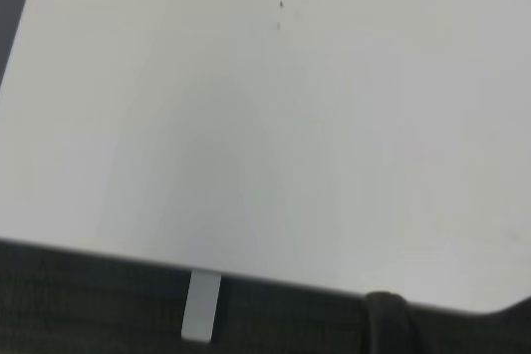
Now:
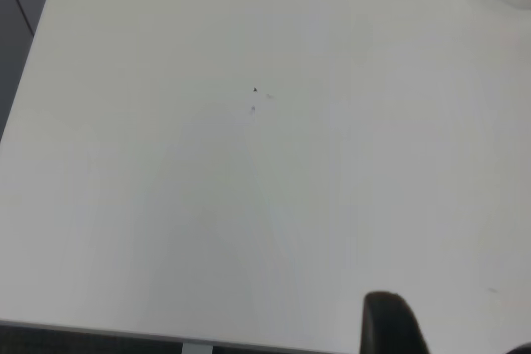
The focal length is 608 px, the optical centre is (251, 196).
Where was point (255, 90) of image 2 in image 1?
[281, 5]
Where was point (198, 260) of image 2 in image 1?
[212, 190]
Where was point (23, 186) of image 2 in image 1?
[34, 103]
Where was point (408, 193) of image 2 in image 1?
[436, 131]
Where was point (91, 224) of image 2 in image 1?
[103, 147]
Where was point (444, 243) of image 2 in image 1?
[469, 186]
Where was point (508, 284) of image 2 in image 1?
out of view
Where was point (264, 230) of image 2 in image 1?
[282, 163]
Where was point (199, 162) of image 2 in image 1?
[218, 86]
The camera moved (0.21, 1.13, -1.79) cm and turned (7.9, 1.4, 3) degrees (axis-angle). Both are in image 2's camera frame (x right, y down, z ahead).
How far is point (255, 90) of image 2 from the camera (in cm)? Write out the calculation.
In image 1: (281, 5)
Lens distortion: small
Without the rotation = (281, 5) rotated by (-7.9, -1.4, -3) degrees = (258, 93)
Disparity in x = 258 - 255 = 3 px, too small to triangulate
Depth ≈ 56.5 cm
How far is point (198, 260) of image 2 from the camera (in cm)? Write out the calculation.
In image 1: (212, 190)
Lens distortion: small
Without the rotation = (212, 190) rotated by (-7.9, -1.4, -3) degrees = (199, 277)
Disparity in y = 277 - 260 = 17 px
Pixels from centre = 277 - 196 = 81 px
Depth = (focal length * move down - pixels from centre * move ahead) / disparity = (608 * 1.13 - 81 * (-1.79)) / 17 = (687.04 - (-144.99)) / 17 = 832.03 / 17 = 48.9 cm
